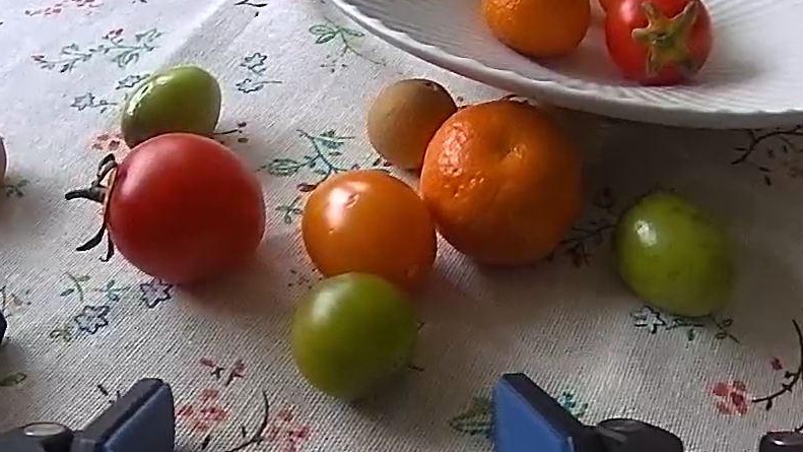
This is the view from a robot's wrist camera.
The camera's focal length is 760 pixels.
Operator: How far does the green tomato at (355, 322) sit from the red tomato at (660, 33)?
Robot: approx 13.6 centimetres
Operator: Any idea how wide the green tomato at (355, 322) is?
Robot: About 2.7 centimetres, judging by the image.
